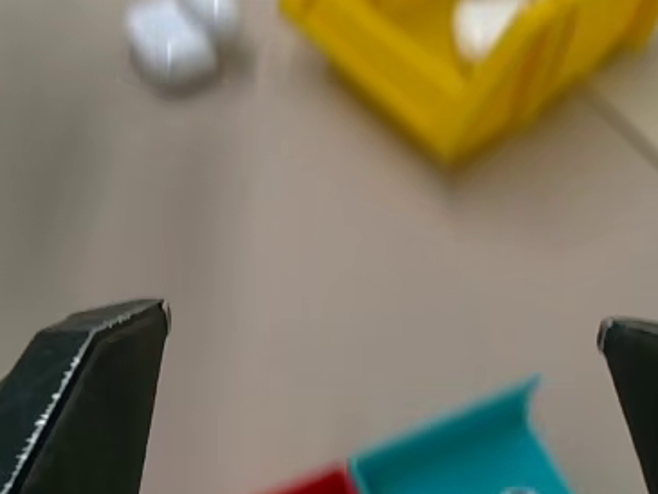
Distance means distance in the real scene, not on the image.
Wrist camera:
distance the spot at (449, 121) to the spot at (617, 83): 97 mm
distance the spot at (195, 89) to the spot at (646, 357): 274 mm
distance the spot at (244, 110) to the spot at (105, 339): 258 mm
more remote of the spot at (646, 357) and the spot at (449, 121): the spot at (449, 121)
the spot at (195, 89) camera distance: 330 mm
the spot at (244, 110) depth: 323 mm
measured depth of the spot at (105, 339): 76 mm
